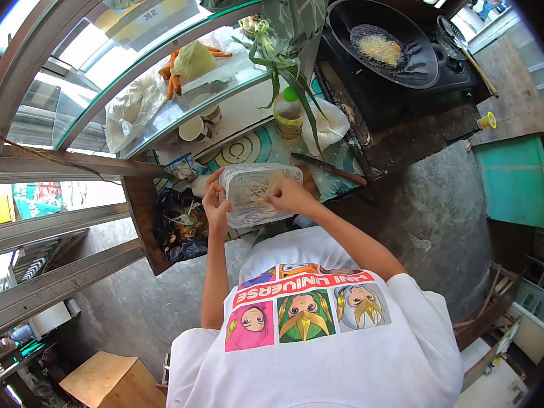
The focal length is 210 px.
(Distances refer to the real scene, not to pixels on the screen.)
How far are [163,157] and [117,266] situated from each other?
369 mm

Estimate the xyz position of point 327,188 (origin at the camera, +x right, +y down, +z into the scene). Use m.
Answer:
(0.166, -0.046, 0.608)

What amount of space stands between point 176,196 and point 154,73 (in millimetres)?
358

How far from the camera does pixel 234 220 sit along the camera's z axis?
19.28 inches

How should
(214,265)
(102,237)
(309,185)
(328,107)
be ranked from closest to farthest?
(214,265) → (328,107) → (309,185) → (102,237)

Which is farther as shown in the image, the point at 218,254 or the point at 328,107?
the point at 328,107

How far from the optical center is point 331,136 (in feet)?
1.671

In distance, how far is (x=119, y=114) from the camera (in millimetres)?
360

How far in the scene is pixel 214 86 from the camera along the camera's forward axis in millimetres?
584

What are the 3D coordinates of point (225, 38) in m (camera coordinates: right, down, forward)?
(-0.109, -0.411, 0.388)

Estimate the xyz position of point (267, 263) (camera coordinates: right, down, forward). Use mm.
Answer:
(-8, 129, 439)

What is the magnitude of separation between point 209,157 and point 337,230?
1.449 ft

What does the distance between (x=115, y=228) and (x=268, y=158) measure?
165.7cm

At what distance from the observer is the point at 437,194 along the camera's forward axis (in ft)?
4.291

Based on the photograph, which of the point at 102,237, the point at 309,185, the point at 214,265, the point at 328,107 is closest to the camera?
the point at 214,265

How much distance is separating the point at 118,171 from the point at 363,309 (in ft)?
1.657

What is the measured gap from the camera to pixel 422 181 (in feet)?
4.302

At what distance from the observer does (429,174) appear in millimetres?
1301

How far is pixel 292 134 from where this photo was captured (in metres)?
0.563

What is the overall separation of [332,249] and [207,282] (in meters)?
0.279

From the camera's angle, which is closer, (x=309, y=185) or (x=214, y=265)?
(x=214, y=265)

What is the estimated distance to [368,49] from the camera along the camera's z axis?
0.445 meters

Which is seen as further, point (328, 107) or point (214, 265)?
point (328, 107)
